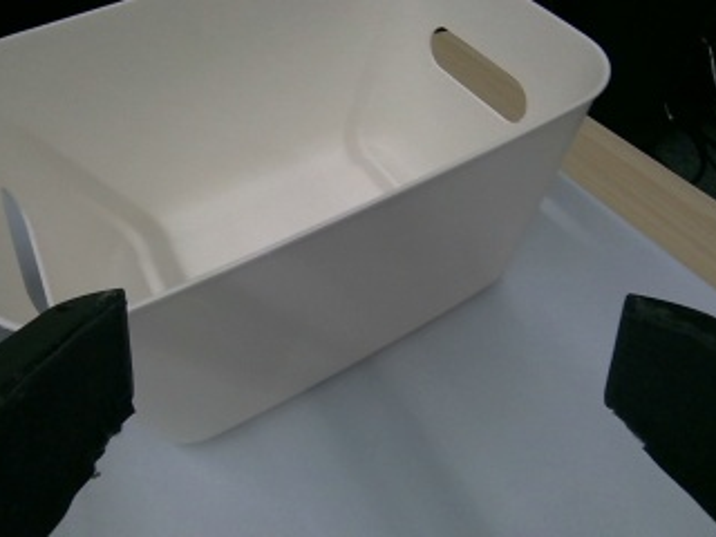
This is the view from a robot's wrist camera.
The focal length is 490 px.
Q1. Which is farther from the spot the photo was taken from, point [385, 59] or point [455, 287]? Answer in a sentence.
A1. It would be point [385, 59].

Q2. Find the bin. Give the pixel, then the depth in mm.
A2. [327, 303], 201 mm

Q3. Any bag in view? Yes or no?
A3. no

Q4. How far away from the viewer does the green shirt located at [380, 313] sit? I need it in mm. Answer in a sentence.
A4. This photo doesn't show any green shirt.

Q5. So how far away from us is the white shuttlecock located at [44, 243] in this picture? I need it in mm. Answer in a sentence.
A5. The camera can't see the white shuttlecock from here.

